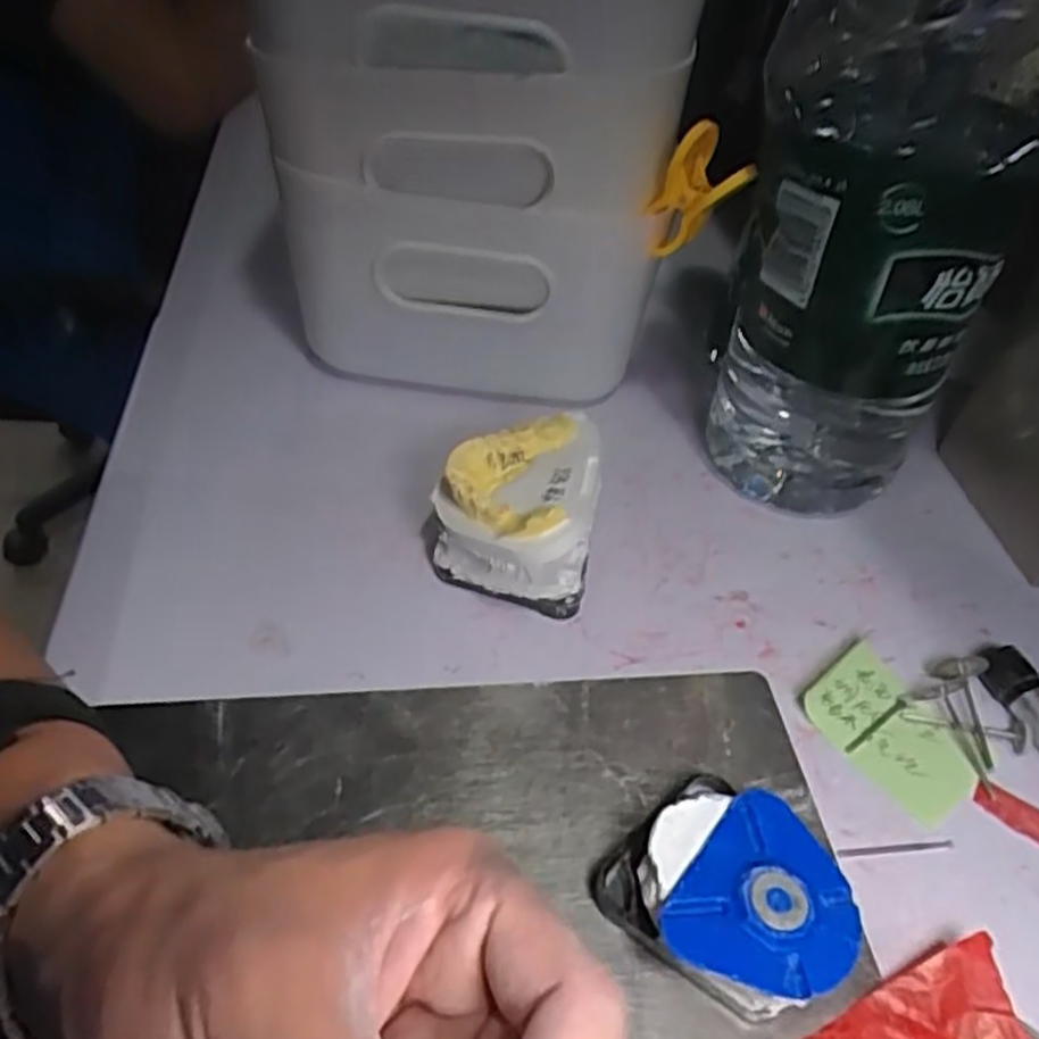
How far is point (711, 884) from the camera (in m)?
0.257
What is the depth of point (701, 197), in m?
0.361
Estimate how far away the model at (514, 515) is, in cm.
36.1
